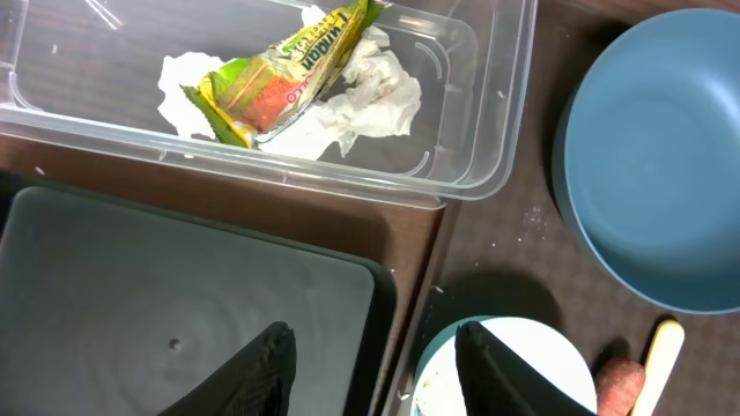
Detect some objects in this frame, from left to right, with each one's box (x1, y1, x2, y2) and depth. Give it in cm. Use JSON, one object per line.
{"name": "clear plastic bin", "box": [0, 0, 536, 207], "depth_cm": 25.4}
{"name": "crumpled white tissue", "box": [158, 6, 421, 159], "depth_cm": 23.8}
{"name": "yellow snack wrapper", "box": [183, 0, 386, 148], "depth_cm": 21.7}
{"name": "blue bowl", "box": [553, 9, 740, 313], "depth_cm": 29.4}
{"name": "red potato", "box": [595, 357, 645, 416], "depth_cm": 26.5}
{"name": "yellow plastic handle", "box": [631, 320, 684, 416], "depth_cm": 28.6}

